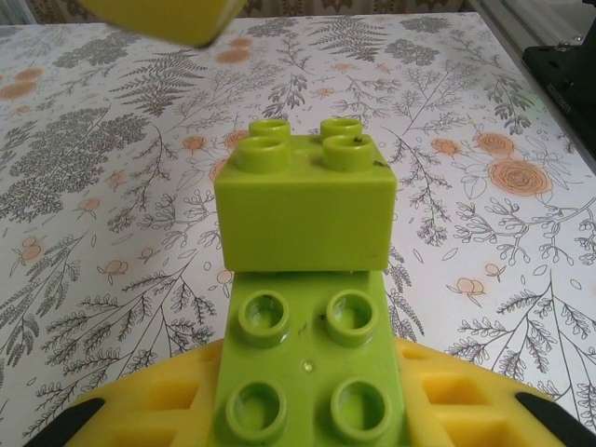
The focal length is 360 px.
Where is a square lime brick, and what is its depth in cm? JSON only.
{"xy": [304, 204], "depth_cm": 6.4}
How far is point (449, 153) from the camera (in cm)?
27.4
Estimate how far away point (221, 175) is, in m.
0.065
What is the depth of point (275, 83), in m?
0.368
